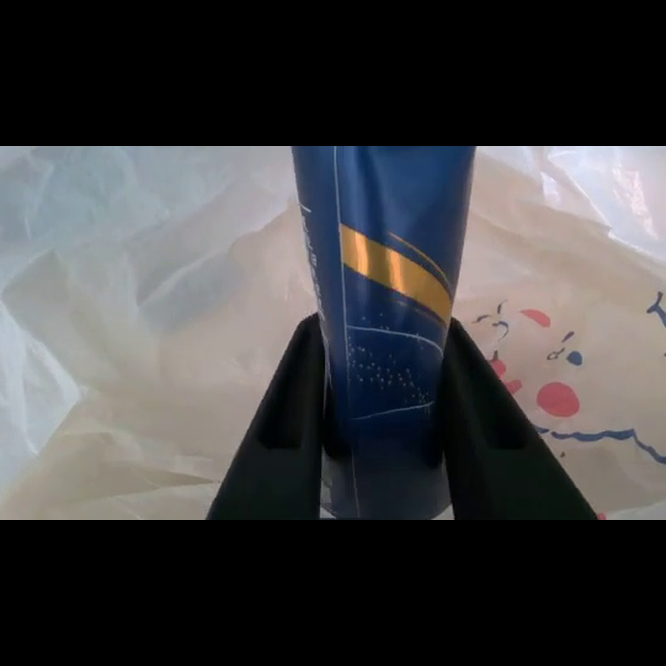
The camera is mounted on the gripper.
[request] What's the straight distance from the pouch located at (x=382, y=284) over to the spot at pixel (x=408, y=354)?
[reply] roughly 0.016 m
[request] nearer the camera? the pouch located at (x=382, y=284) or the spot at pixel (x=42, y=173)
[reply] The pouch located at (x=382, y=284) is closer.
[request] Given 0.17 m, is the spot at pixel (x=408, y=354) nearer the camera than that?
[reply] Yep
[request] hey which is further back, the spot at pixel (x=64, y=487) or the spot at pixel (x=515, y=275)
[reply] the spot at pixel (x=515, y=275)
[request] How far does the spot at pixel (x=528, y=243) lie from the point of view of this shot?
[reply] About 0.174 m.
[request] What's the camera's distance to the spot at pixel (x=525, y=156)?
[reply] I'd estimate 0.146 m.
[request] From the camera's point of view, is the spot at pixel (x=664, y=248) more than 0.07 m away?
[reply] Yep
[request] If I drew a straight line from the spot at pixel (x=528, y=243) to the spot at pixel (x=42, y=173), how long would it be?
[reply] They're about 0.173 m apart.
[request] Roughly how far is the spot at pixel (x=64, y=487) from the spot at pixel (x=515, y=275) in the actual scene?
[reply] Looks like 0.205 m.
